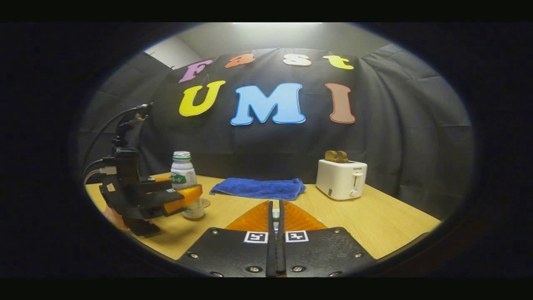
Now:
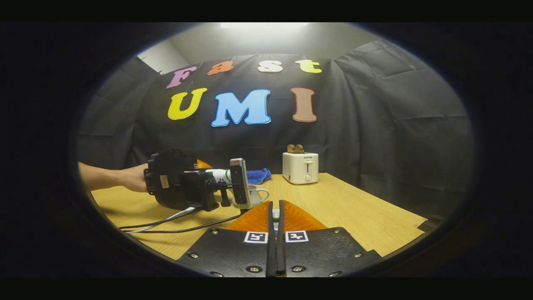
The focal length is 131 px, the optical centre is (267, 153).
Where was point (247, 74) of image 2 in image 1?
[272, 67]
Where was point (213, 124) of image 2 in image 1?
[233, 122]
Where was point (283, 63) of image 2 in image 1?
[310, 58]
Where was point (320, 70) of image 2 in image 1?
[352, 66]
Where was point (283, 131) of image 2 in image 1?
[318, 134]
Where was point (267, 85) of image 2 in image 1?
[296, 79]
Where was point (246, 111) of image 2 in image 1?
[274, 107]
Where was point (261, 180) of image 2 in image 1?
[295, 195]
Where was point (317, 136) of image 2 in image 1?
[355, 141]
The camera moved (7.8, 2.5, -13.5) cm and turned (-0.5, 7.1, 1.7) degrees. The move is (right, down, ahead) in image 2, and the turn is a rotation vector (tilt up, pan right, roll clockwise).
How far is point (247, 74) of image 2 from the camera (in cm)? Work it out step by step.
Match in image 1: (272, 67)
Lens distortion: too large to triangulate
Depth: about 79.2 cm
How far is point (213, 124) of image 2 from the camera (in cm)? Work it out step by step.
Match in image 1: (233, 122)
Lens distortion: too large to triangulate
Depth: about 76.1 cm
